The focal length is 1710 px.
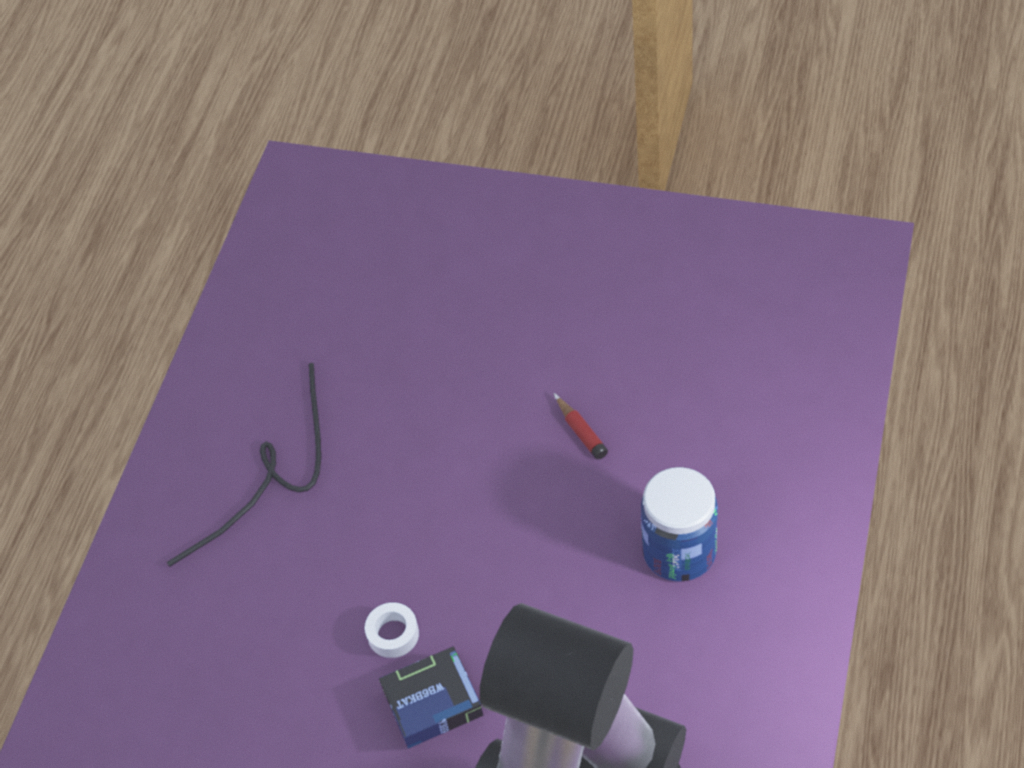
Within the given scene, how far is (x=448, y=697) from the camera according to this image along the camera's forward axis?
164.4 centimetres

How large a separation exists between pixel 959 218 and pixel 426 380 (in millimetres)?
1539

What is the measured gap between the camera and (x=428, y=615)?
1.728 m

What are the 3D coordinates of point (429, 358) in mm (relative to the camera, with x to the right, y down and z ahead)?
(-93, -29, 1916)

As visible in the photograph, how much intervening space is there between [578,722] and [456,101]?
238.2 cm

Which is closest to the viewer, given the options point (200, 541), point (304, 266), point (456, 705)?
point (456, 705)

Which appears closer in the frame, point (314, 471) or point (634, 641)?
point (634, 641)

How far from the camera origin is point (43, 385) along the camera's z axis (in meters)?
3.060

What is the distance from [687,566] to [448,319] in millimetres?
434

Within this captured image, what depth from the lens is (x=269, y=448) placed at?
1.857 m

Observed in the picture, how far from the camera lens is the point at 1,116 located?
3.469 meters

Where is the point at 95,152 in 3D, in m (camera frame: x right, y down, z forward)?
(-0.826, -0.459, 3.387)

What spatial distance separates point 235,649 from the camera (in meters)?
1.724

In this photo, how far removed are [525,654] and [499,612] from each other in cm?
57.3

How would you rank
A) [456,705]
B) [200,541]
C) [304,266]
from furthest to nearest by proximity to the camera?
[304,266] → [200,541] → [456,705]

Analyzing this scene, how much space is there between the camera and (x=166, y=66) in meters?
3.513

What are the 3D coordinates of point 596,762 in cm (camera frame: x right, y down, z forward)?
(6.8, 30.5, 137.8)

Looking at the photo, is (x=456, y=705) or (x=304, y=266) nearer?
(x=456, y=705)

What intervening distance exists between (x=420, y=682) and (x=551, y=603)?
161mm

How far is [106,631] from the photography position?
1.749 m

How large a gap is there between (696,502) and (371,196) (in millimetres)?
639

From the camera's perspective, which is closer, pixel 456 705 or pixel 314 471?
pixel 456 705

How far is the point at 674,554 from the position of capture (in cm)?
167.6
